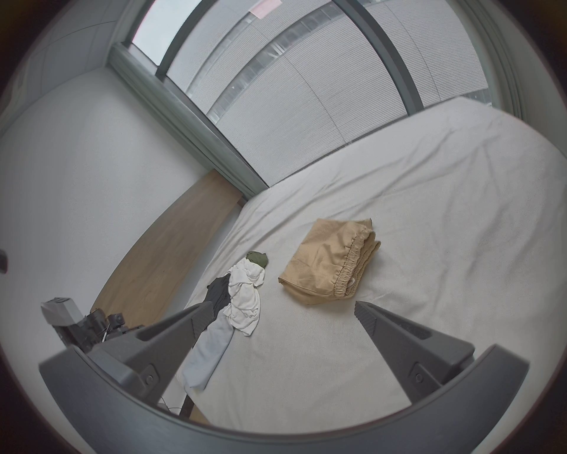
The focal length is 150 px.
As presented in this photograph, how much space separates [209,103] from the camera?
102.4 cm

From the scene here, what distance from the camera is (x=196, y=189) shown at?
115.6cm

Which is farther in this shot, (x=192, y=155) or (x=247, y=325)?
(x=192, y=155)

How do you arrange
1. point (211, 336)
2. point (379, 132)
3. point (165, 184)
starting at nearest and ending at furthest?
point (211, 336) → point (379, 132) → point (165, 184)

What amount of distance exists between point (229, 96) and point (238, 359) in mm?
1597

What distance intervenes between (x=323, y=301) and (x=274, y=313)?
16.2cm

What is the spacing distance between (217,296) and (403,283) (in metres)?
0.65

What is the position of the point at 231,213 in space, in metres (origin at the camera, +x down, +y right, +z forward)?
(-0.135, -0.503, 1.438)

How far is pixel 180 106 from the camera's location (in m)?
0.91

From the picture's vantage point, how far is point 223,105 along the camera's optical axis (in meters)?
1.02

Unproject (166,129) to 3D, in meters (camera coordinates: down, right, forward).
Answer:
(-0.929, -1.100, 1.075)

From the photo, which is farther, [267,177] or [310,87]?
[267,177]

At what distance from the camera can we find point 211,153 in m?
1.19

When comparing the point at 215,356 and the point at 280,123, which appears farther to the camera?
the point at 280,123

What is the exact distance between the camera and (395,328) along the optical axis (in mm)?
51

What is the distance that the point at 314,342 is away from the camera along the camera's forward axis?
28.4 cm

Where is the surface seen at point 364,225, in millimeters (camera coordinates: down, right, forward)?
(-4, 199, 345)

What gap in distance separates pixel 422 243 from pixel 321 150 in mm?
1054

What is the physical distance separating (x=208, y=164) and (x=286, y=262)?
126.8 cm

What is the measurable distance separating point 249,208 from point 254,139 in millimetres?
596

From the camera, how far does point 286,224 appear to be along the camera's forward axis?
0.69 m

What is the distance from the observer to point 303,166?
1230 mm

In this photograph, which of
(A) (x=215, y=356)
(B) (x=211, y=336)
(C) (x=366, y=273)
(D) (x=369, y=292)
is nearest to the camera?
(D) (x=369, y=292)
